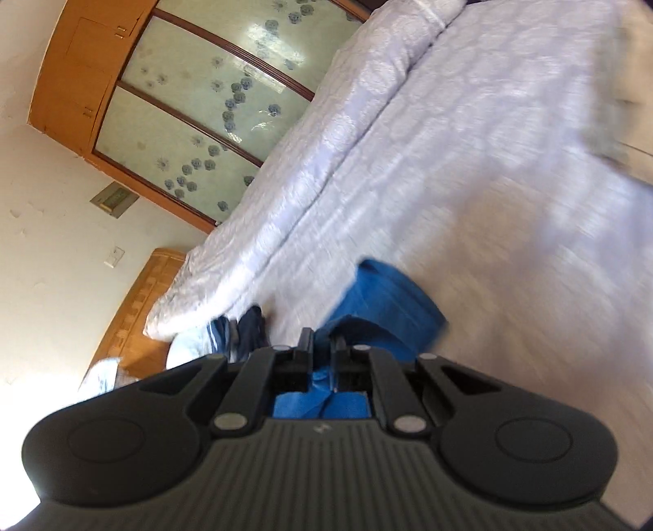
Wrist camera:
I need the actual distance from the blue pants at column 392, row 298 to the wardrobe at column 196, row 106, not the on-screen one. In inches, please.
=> Roughly 85.4 inches.
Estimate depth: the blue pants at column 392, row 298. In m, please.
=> Roughly 0.339 metres.
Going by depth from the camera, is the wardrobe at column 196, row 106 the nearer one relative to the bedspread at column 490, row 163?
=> No.
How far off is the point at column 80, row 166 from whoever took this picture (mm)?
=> Roughly 1837 millimetres.
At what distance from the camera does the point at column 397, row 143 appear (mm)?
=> Roughly 555 millimetres.
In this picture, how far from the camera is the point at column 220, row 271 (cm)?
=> Roughly 125.4 centimetres.
